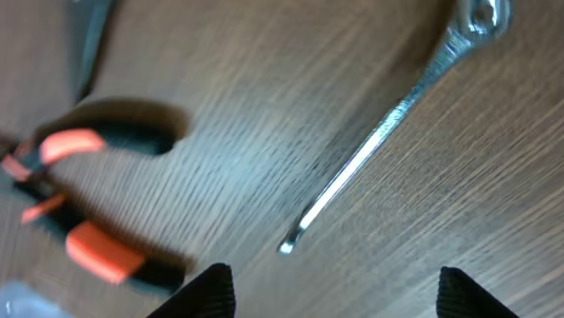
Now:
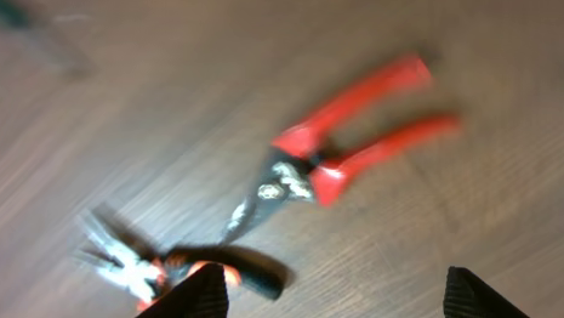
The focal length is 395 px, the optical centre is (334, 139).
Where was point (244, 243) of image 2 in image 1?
[100, 94]
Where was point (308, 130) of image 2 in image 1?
out of view
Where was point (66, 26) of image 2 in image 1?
out of view
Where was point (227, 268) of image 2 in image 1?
[97, 138]
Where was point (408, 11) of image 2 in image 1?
out of view
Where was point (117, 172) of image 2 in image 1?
out of view
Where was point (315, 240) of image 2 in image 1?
[182, 51]
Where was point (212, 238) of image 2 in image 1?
[65, 105]
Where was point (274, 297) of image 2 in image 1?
[169, 156]
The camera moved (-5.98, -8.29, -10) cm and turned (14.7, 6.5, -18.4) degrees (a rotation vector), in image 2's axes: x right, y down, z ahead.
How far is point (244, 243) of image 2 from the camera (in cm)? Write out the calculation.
Same point in image 1: (100, 94)
Lens distortion: small
Corrected for the turn = (100, 94) rotated by (-14.7, -6.5, 18.4) degrees = (53, 111)
Parallax in x = 53 - 244 = -191 px
Pixels from centre = 53 - 334 = -281 px
Depth = (focal length * move right - pixels from centre * move ahead) / parallax = (395 * (-5.98) - (-281) * (-10)) / (-191) = (-2362.1 - 2810) / (-191) = -5172.1 / (-191) = 27.1 cm
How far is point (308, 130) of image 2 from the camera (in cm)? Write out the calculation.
Same point in image 1: out of view, so can't triangulate
Depth by eye ~ 25.2 cm
